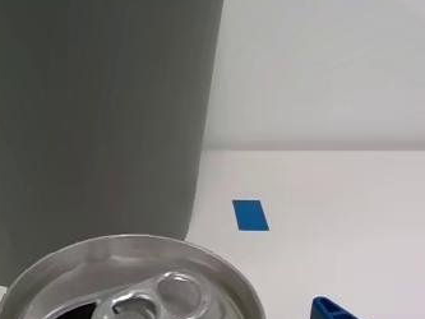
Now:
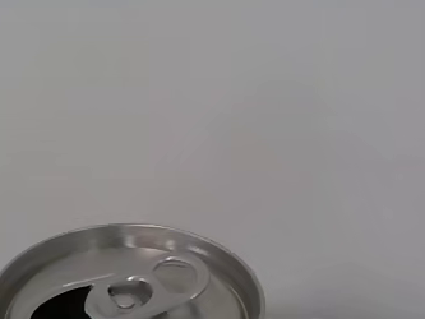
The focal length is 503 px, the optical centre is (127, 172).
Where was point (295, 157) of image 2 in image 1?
out of view
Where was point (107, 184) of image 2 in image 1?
out of view
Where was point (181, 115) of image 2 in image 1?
out of view
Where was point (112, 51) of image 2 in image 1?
out of view
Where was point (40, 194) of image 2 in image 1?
out of view
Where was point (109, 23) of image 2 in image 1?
out of view
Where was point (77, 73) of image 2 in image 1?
out of view
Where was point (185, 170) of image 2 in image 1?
out of view
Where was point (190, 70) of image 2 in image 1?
out of view
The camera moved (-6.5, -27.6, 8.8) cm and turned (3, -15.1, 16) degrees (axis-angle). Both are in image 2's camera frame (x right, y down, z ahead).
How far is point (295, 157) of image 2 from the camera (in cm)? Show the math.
Same point in image 1: out of view, so can't triangulate
Estimated depth ≈ 20.8 cm
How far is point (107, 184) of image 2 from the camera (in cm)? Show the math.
Same point in image 1: out of view, so can't triangulate
Estimated depth ≈ 22.6 cm
